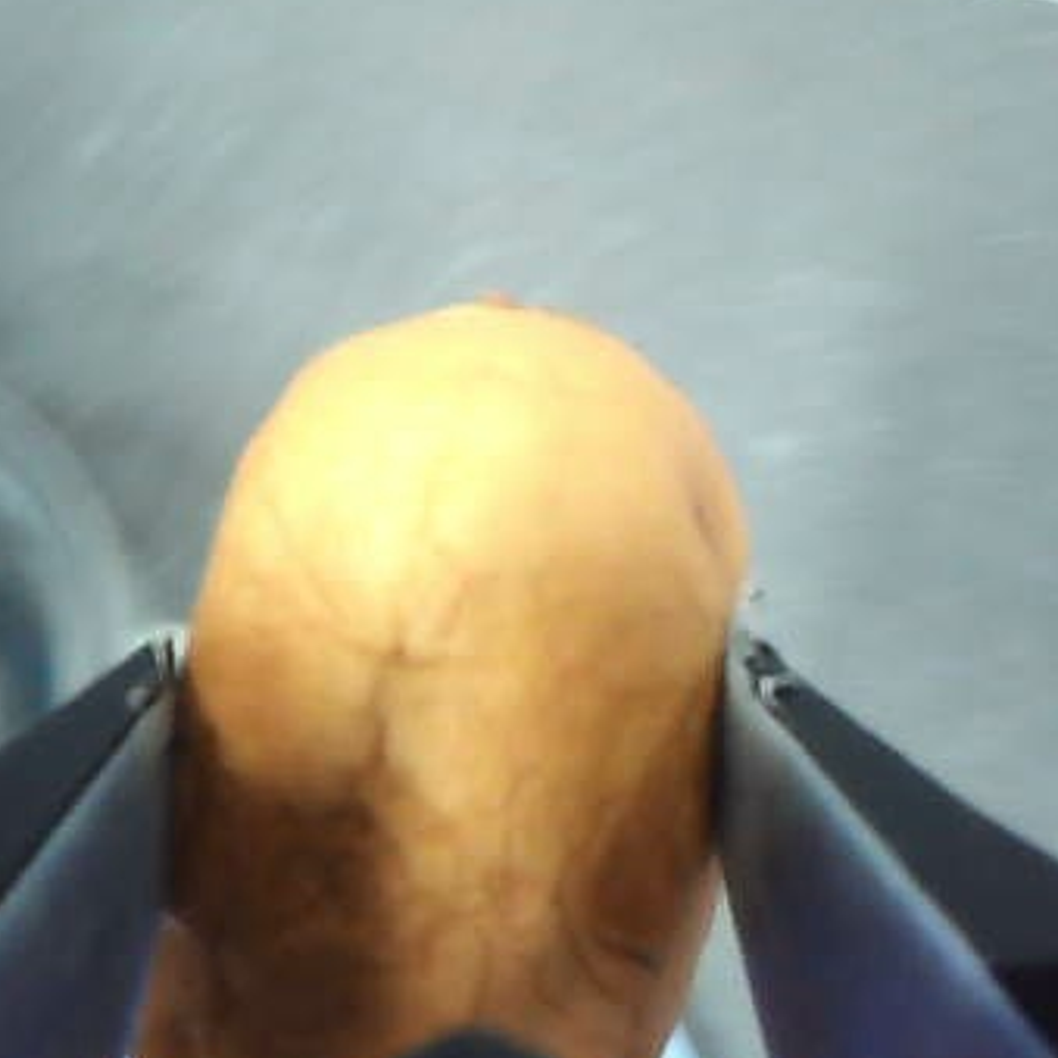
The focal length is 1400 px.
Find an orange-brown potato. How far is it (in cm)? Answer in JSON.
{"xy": [457, 685], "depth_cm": 10.6}
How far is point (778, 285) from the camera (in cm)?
60.5
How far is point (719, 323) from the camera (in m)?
0.597
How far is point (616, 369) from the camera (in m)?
0.125
